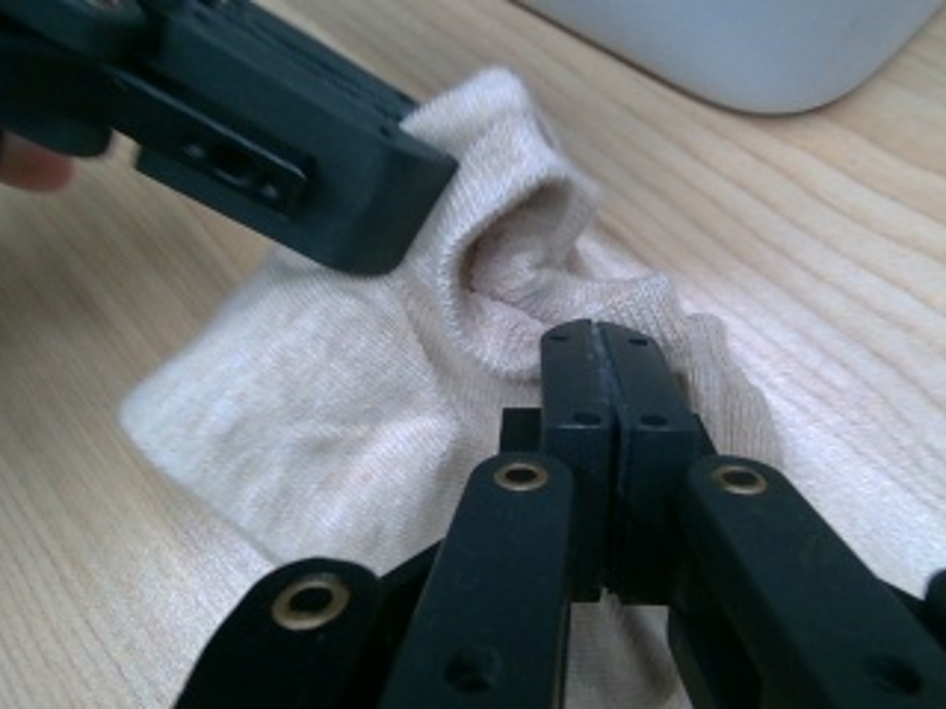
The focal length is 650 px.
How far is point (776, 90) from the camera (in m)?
0.14
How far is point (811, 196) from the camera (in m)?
0.14
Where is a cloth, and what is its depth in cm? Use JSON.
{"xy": [317, 418], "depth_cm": 9.6}
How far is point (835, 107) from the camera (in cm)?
15.3
